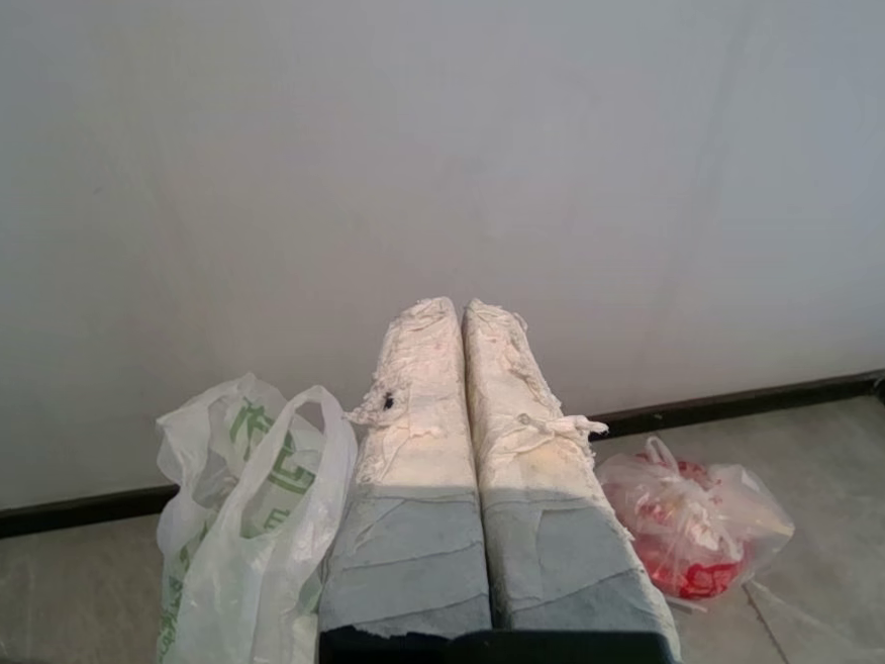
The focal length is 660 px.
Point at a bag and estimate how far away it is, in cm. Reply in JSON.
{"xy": [710, 527], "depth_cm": 72.0}
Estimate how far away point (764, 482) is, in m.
0.878
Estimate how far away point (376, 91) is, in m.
0.554
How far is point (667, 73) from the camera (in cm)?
58.9
